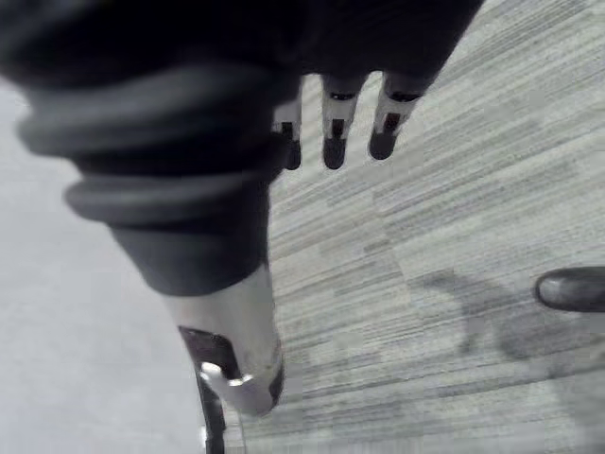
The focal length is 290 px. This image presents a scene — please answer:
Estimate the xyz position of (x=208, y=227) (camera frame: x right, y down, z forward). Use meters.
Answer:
(-0.018, -0.002, 0.060)

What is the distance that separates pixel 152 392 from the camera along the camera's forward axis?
618 millimetres

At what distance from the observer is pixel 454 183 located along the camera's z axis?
1.969 feet

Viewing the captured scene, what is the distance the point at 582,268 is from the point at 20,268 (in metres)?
0.987

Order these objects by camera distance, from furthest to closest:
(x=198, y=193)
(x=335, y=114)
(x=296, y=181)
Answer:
(x=296, y=181), (x=335, y=114), (x=198, y=193)

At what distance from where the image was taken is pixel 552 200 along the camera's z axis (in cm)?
51.6

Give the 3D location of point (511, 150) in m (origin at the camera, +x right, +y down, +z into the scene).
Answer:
(0.429, -0.171, 0.561)

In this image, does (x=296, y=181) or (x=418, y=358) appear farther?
(x=296, y=181)

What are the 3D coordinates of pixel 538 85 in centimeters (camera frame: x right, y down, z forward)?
(48.9, -30.5, 56.5)

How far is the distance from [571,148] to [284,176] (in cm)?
62.1

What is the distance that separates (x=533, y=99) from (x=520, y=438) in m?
0.630

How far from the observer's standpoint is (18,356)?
0.458m

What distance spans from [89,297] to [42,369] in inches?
5.96

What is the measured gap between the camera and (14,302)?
485mm

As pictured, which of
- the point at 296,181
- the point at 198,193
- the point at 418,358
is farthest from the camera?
the point at 296,181

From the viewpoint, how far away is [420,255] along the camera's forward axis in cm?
60.7

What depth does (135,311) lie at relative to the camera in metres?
0.664

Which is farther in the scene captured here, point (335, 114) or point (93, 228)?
point (93, 228)

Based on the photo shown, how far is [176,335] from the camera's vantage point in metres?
0.728

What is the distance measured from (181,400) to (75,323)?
0.958 feet

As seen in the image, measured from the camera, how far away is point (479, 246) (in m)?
0.557

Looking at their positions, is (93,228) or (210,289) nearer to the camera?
(210,289)

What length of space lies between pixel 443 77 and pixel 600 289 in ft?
1.708
